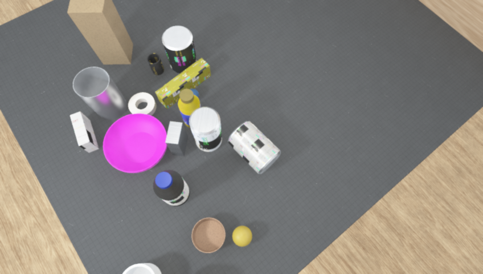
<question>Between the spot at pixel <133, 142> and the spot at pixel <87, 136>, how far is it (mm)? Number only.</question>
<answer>102</answer>
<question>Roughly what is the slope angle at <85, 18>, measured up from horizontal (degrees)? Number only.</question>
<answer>90</answer>
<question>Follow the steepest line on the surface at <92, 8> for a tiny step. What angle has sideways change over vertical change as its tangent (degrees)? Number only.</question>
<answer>90</answer>
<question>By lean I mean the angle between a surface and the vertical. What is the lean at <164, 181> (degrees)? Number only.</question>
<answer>90</answer>
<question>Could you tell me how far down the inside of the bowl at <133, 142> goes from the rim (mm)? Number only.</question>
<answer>39</answer>
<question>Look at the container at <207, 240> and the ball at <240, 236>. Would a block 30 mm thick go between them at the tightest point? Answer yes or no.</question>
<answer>No</answer>
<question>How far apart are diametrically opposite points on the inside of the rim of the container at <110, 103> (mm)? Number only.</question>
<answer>77</answer>
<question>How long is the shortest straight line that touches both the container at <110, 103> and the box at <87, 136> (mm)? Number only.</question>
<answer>24</answer>
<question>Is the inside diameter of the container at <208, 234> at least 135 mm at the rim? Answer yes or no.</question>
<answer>No</answer>
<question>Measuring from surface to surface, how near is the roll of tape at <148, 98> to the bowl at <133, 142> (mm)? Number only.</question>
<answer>10</answer>
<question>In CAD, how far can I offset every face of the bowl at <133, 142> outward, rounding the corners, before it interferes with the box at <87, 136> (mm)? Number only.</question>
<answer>27</answer>
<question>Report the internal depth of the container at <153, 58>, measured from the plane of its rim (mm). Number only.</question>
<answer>48</answer>
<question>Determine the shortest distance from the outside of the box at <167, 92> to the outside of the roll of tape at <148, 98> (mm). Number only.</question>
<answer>11</answer>
